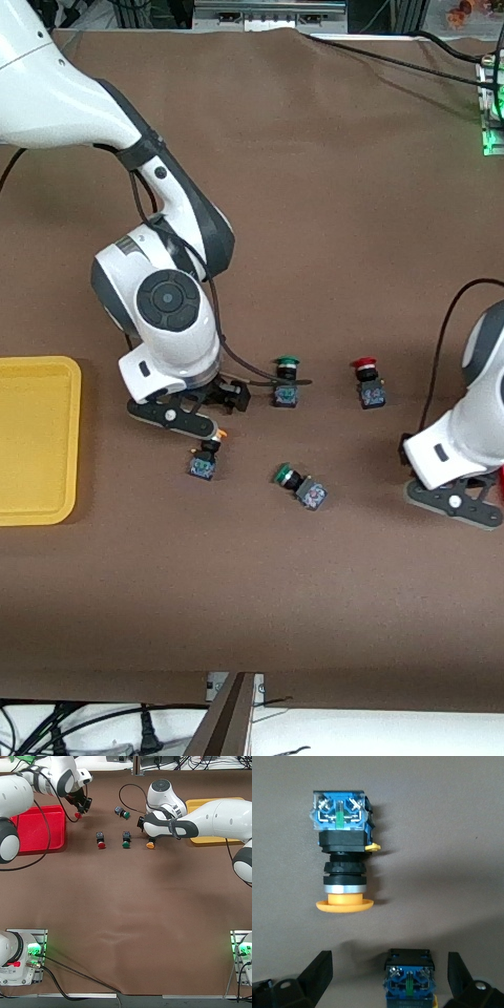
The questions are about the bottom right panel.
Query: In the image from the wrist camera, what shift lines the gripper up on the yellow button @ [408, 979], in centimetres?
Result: right by 1.3 cm, down by 0.4 cm
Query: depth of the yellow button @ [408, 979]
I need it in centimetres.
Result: 14.0 cm
